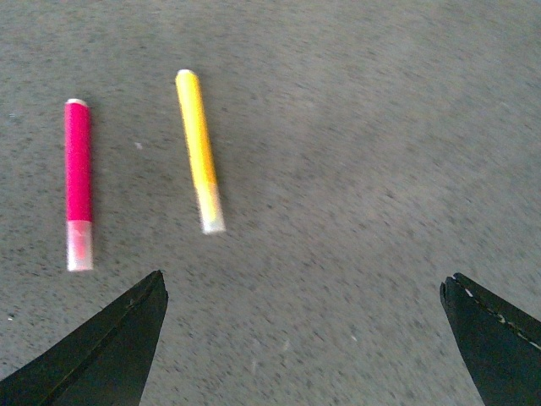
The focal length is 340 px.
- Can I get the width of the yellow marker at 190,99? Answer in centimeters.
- About 1.6 cm
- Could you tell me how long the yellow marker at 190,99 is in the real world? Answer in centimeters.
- About 13.2 cm
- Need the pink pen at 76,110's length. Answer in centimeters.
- About 13.2 cm
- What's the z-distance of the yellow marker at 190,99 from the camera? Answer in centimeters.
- About 26.2 cm
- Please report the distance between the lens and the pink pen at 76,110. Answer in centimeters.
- About 25.8 cm
